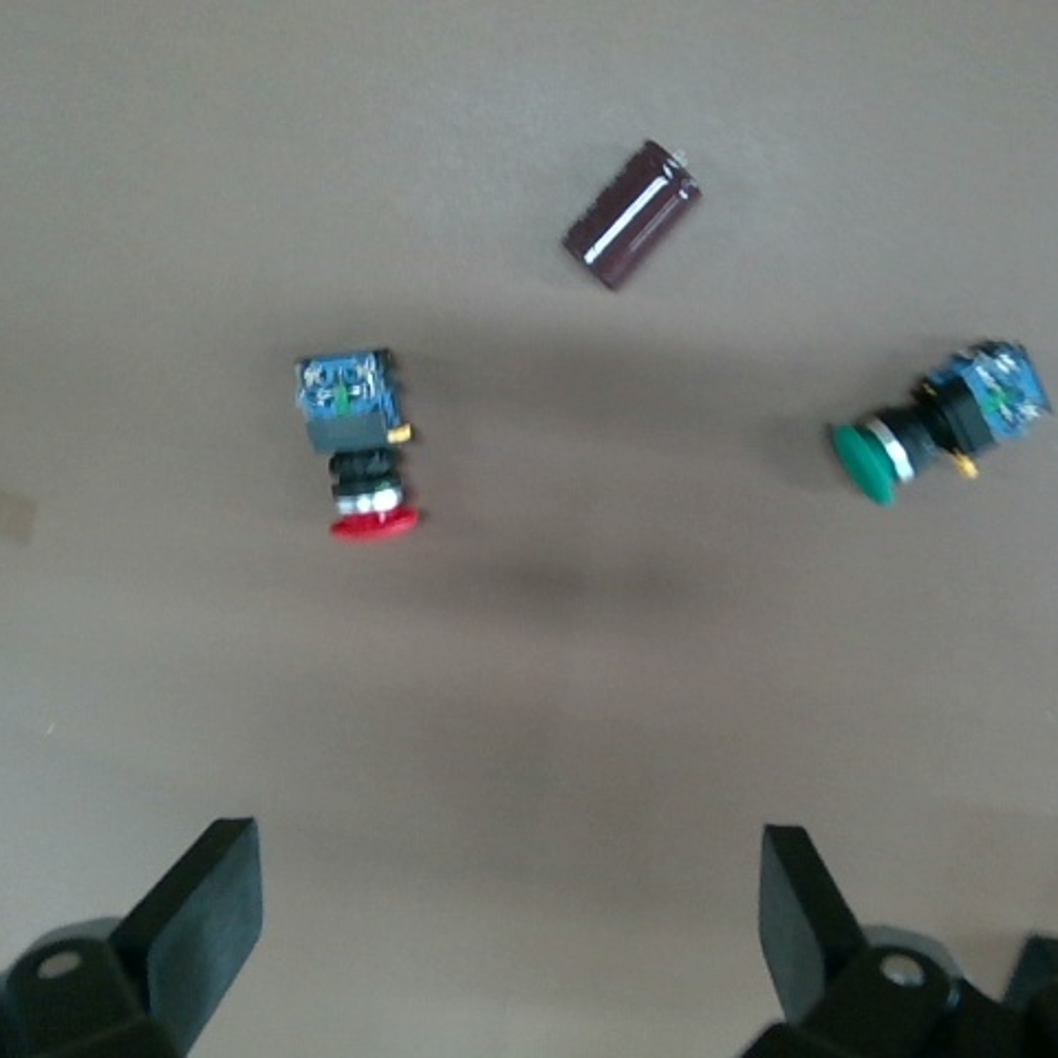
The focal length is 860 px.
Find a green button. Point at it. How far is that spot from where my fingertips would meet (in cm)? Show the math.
Where the fingertips would meet: at (518, 842), depth ≈ 16.4 cm
Green button: at (937, 422), depth ≈ 34.6 cm
Ahead = object depth − fingertip depth = 34.6 − 16.4 = 18.2 cm
Right of the fingertips ≈ 15.9 cm
Down from the fingertips ≈ -10.5 cm
Distance = √(ahead² + right² + down²) = √(18.2² + 15.9² + (-10.5)²) = 26.3 cm
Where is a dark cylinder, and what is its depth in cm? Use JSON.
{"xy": [633, 214], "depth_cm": 32.1}
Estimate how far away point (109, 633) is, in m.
0.41
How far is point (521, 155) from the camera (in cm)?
34.0
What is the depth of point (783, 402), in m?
0.37
